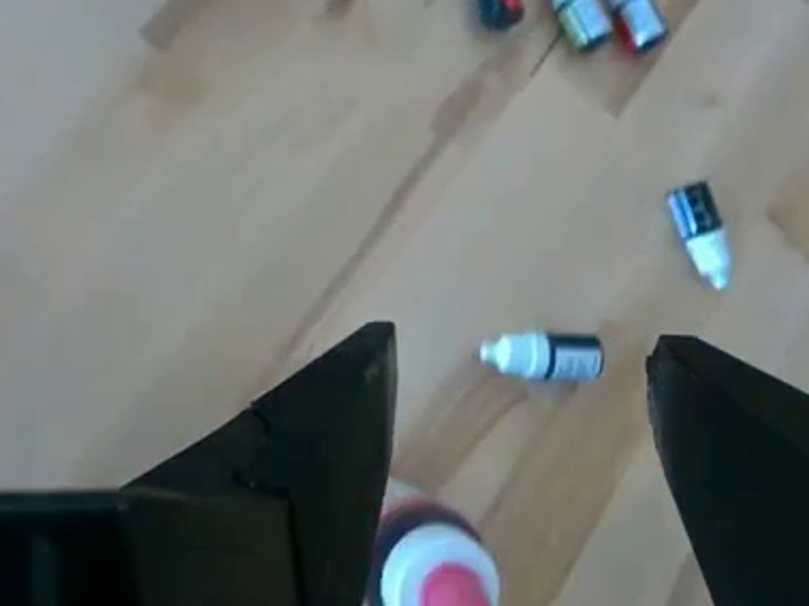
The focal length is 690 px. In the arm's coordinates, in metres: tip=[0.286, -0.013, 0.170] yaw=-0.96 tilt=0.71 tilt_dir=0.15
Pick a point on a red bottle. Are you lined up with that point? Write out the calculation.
Red bottle: at (425, 579)
Going straight down, the gripper lands at: (335, 398)
Offset right in the image: about 0.006 m
Offset up in the image: about -0.046 m
Image right, in the arm's axes = (cos(yaw), sin(yaw)) = (cos(-0.96), sin(-0.96)) = (0.574, -0.819)
Image up, in the arm's axes = (-sin(yaw), cos(yaw)) = (0.819, 0.574)
Move = offset right * image right + offset up * image up = 0.006 * (0.574, -0.819) + (-0.046) * (0.819, 0.574) = (-0.034, -0.031) m
Goal = tip + move = (0.286, -0.013) + (-0.034, -0.031) = (0.252, -0.044) m
Length of the move = sqrt((-0.034)^2 + (-0.031)^2) = 0.046 m
Lined up (within 0.02 m)? 0.046 >= 0.02, so no
